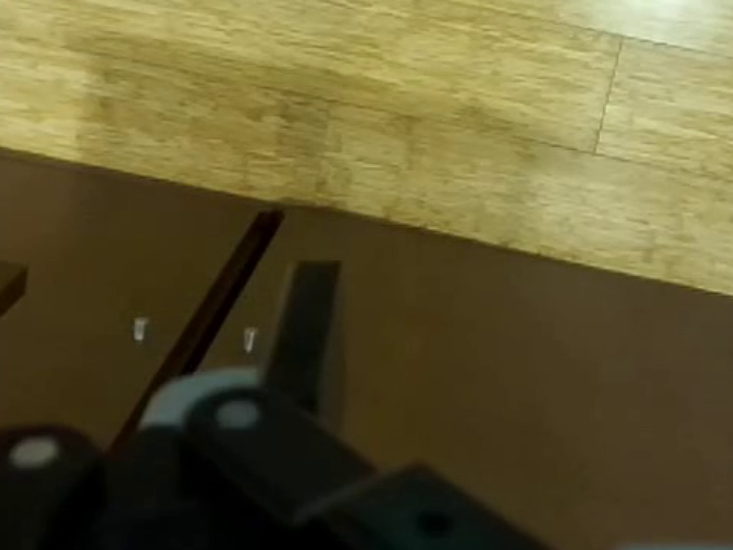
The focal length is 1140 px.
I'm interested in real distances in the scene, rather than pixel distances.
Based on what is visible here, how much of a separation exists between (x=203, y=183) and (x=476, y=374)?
0.48m

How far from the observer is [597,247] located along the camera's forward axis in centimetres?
130.7

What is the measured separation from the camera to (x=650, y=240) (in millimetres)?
1297

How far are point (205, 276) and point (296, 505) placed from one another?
1.01 m

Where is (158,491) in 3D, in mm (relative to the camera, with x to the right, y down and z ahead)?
(-20, 21, 117)

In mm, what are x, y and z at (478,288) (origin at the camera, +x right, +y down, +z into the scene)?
(117, 14, 1181)

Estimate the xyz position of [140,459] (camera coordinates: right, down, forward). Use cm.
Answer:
(-2.3, 1.9, 12.2)

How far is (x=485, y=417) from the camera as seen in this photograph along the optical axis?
3.062ft

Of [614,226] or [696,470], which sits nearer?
[696,470]

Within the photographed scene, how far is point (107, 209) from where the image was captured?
1.22 meters

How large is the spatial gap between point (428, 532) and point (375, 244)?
115.6 cm

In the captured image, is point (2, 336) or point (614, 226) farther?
point (614, 226)

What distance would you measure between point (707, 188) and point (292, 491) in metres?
1.23

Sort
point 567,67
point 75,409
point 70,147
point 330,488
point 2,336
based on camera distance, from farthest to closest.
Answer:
point 70,147
point 567,67
point 2,336
point 75,409
point 330,488

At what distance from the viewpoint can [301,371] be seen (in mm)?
131

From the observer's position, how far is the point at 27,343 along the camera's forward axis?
0.94 meters

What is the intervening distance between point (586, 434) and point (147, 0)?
687 mm

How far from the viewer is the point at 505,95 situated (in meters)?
1.25

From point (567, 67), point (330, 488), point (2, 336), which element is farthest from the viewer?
point (567, 67)

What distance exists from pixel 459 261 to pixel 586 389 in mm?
278

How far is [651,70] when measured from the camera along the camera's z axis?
1.22 metres

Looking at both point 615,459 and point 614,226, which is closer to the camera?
point 615,459

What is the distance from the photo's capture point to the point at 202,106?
1298mm
